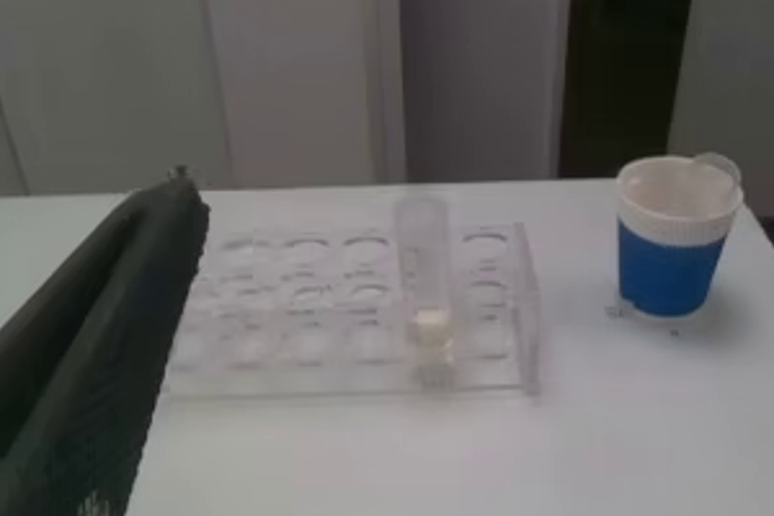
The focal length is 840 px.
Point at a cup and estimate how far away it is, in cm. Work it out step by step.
Location: (679, 192)
Opposite edges: (679, 158), (679, 316)
Size in the image = 316 - 158 = 158 px
Physical size ≈ 10.2 cm
Depth = focal length * physical size / size in the image = 840 * 10.2 / 158 = 54.2 cm
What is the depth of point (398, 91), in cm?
123.6
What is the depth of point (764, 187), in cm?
177.6
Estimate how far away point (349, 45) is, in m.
1.179
